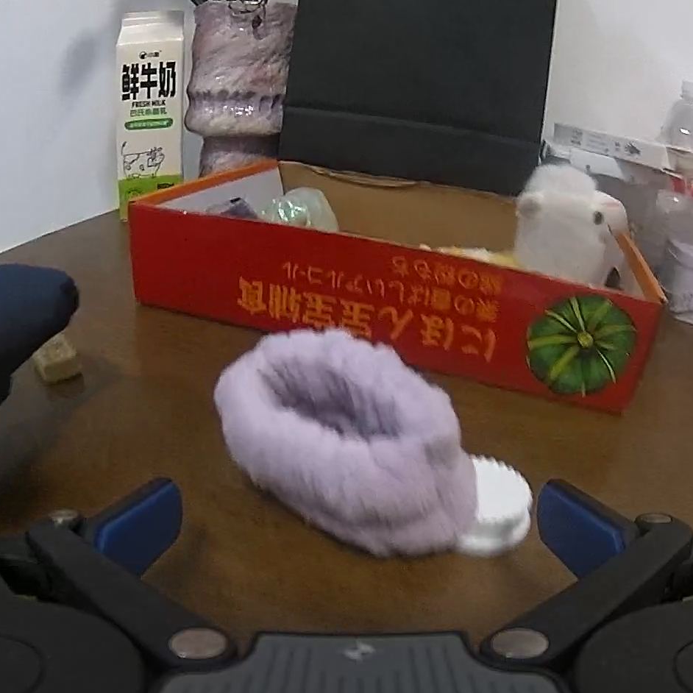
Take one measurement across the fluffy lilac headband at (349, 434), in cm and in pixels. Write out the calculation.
True size: about 10.3 cm
Edge pixels: (240, 358), (473, 520)
Apparent size = sqrt((473 - 240)^2 + (520 - 358)^2) = 284 px
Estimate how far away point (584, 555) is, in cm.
10.3
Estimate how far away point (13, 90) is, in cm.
71.6
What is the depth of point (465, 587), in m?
0.174
